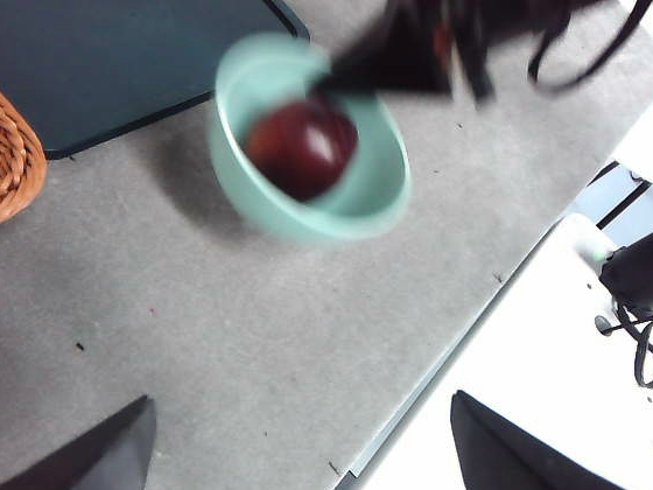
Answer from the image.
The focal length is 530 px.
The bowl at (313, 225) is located 18.3 cm from the end effector's fingertips.
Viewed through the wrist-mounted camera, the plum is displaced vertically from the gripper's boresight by 3.6 cm up.
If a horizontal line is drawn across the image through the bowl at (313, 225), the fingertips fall below it.
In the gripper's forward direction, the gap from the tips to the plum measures 20.7 cm.
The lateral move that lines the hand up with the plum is 0.2 cm to the left.
